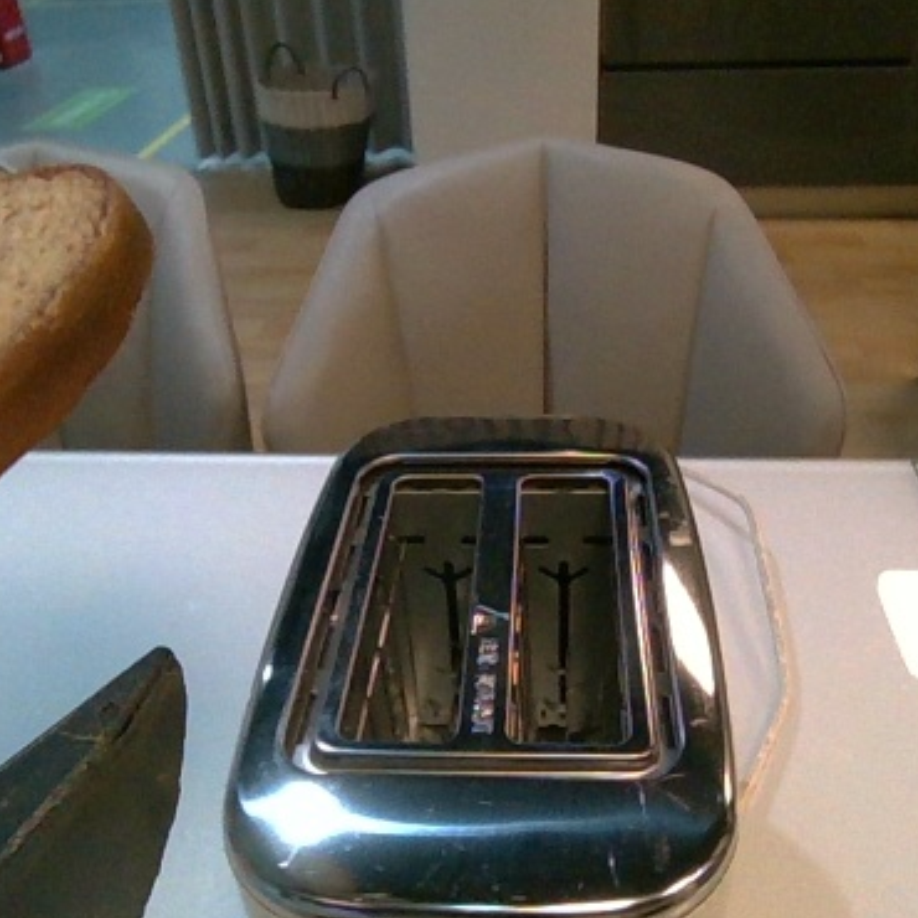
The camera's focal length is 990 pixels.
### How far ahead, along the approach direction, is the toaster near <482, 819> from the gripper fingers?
0.111 m.

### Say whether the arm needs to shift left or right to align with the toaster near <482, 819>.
Left.

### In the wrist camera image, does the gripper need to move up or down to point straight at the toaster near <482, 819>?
Down.

